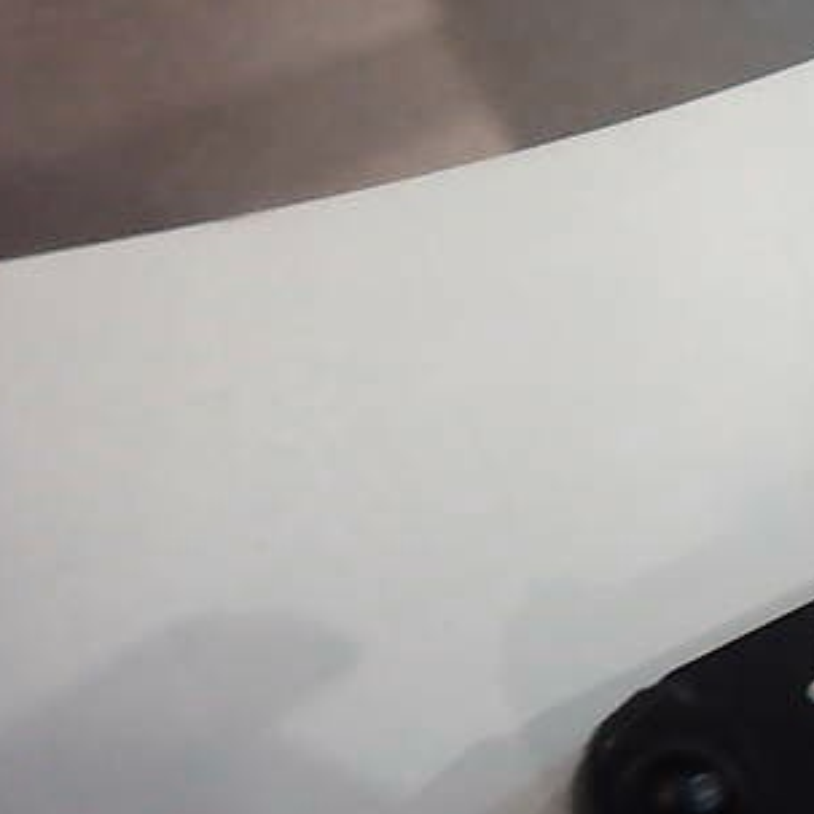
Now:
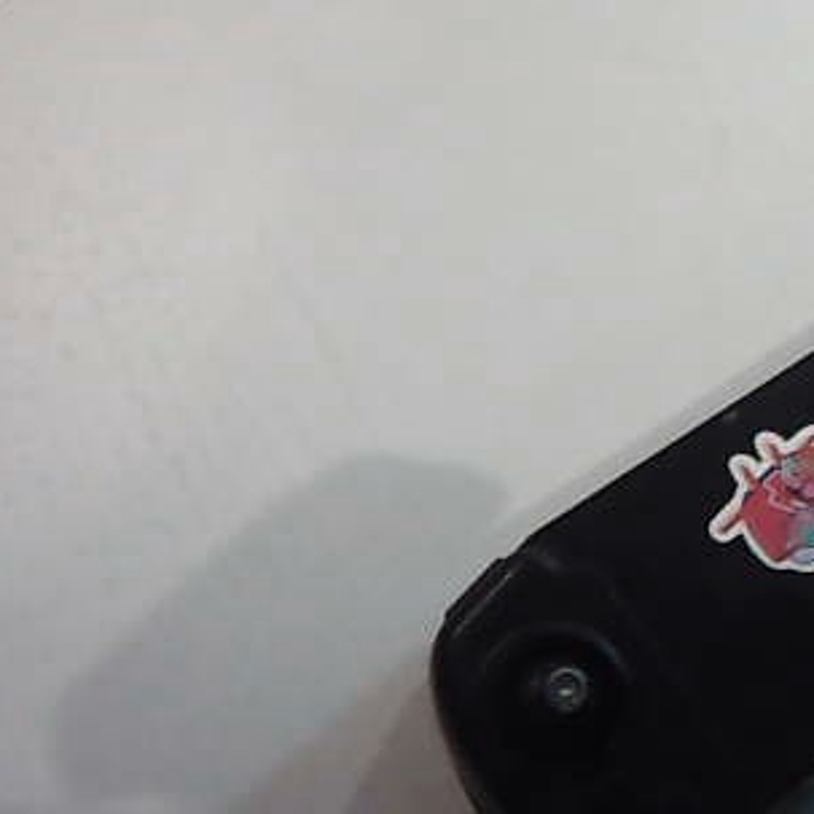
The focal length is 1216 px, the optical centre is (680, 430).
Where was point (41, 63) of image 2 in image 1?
[322, 268]
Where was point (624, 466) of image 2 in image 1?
[737, 635]
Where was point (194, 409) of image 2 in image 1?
[405, 545]
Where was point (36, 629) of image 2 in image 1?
[265, 705]
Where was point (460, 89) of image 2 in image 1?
[633, 322]
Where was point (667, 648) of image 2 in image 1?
[773, 782]
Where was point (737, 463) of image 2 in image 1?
out of view
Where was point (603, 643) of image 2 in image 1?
[725, 767]
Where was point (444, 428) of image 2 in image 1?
[596, 585]
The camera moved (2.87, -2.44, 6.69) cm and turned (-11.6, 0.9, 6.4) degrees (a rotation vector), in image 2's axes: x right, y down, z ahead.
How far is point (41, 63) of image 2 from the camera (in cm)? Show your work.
Match in image 1: (322, 268)
Lens distortion: small
With the camera's turn undone = (322, 268) rotated by (11.6, -0.9, -6.4) degrees = (253, 51)
Shift in x = 253 - 41 = 212 px
Pixels from centre = 253 - 680 = -427 px
Depth = (focal length * move right - pixels from centre * move ahead) / shift = (1216 * 2.87 - (-427) * 6.69) / 212 = (3489.92 - (-2856.63)) / 212 = 6346.55 / 212 = 29.9 cm
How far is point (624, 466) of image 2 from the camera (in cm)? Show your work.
Match in image 1: (737, 635)
Lens distortion: small
With the camera's turn undone = (737, 635) rotated by (11.6, -0.9, -6.4) degrees = (726, 381)
Shift in x = 726 - 624 = 102 px
Pixels from centre = 726 - 680 = 46 px
Depth = (focal length * move right - pixels from centre * move ahead) / shift = (1216 * 2.87 - 46 * 6.69) / 102 = (3489.92 - 307.74) / 102 = 3182.18 / 102 = 31.2 cm
